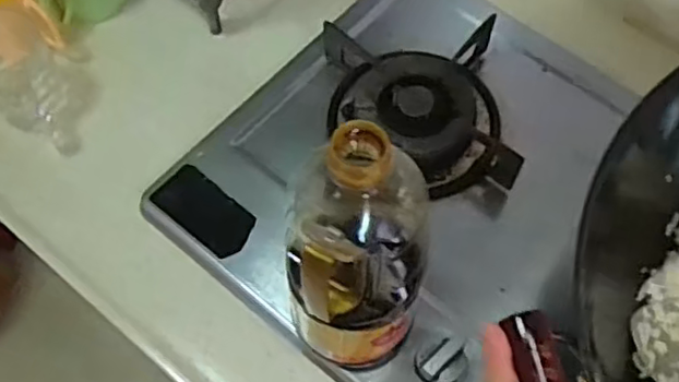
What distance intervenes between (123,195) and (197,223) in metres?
0.107

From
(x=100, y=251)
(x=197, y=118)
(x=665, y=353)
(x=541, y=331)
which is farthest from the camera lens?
(x=197, y=118)

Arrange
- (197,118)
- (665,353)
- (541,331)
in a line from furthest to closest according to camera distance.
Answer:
(197,118)
(665,353)
(541,331)

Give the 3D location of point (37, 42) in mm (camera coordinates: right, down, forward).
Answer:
(-314, -153, 758)

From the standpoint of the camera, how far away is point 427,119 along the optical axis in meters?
0.694

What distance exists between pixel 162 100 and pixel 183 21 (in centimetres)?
9.2

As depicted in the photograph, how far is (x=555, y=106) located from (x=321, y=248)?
0.418 metres

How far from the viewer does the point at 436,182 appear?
26.99 inches

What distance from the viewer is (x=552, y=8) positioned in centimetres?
83.4

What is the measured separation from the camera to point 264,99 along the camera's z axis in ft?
2.437

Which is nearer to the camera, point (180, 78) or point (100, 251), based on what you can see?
point (100, 251)

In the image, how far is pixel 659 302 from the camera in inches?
20.58

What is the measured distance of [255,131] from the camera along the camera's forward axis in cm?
71.6

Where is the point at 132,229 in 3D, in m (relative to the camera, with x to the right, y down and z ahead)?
(-0.202, 0.038, 0.695)

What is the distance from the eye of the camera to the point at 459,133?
70.4cm

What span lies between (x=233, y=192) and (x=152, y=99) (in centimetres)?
16.6

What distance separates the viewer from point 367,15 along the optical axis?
78.7 cm

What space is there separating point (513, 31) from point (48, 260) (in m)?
0.535

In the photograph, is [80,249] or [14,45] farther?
[14,45]

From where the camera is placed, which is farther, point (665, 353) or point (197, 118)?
point (197, 118)

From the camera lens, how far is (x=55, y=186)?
0.741m

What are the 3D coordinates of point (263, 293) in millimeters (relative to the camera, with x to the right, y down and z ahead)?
(-71, 96, 660)

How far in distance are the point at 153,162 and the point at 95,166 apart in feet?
0.191
